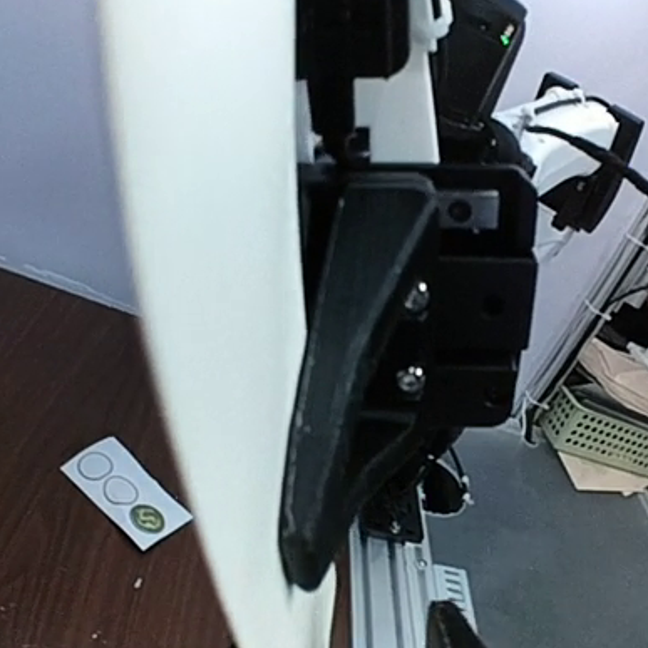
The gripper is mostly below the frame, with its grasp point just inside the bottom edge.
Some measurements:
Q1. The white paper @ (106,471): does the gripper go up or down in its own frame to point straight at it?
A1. down

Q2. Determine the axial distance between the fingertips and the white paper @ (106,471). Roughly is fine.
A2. 0.31 m

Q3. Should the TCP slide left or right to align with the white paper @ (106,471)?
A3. left

